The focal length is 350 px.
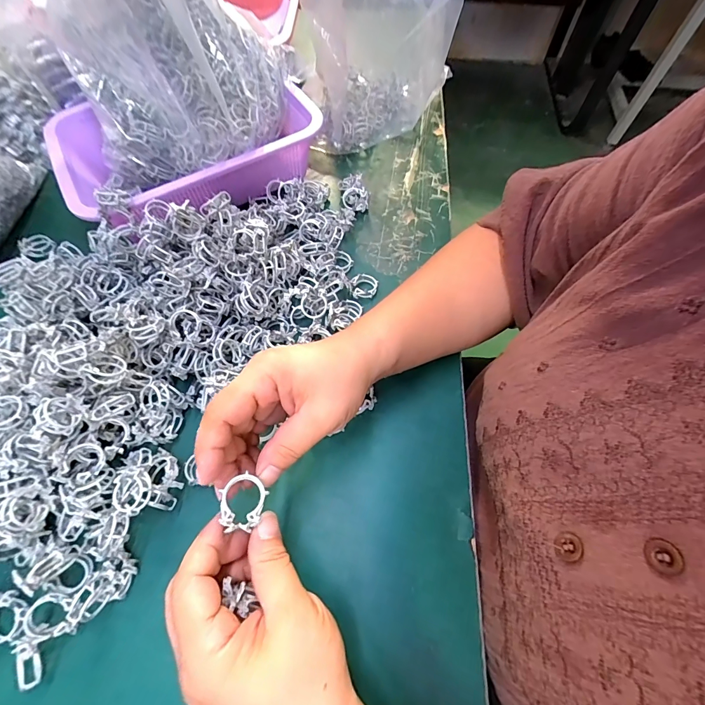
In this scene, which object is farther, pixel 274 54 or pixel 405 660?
pixel 274 54

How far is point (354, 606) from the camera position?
243 millimetres

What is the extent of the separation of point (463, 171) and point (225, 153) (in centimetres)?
148.5

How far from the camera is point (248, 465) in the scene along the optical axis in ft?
0.749

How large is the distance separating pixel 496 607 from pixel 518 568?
0.041 m

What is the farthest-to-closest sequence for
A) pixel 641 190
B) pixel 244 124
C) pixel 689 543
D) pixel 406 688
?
pixel 244 124 > pixel 406 688 > pixel 641 190 > pixel 689 543

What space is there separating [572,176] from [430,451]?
0.232 metres

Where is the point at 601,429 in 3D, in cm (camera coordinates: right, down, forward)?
(11.9, 3.7, 16.9)

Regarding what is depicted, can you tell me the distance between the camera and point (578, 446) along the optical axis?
0.176 meters

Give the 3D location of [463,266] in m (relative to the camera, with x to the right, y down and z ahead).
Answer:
(0.092, -0.071, 0.294)

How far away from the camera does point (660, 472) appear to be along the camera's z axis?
148 mm

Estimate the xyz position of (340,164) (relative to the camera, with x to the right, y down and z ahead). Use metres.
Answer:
(-0.016, -0.238, 0.450)

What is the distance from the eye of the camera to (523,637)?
0.183 metres

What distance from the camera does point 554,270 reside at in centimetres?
25.4

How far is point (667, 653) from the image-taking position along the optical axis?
0.432 feet

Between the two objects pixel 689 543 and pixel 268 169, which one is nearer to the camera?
pixel 689 543

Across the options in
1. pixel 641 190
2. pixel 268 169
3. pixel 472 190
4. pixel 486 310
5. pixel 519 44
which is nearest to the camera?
pixel 641 190

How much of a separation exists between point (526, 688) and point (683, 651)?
0.275 ft

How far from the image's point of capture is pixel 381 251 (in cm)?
38.8

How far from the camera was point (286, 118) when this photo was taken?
0.415m

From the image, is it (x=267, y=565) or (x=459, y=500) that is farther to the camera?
(x=459, y=500)

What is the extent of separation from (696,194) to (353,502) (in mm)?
267

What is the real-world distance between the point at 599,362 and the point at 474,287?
122 millimetres
